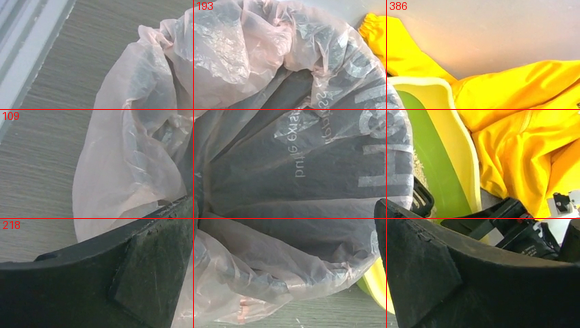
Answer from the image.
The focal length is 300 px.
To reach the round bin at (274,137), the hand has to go left.
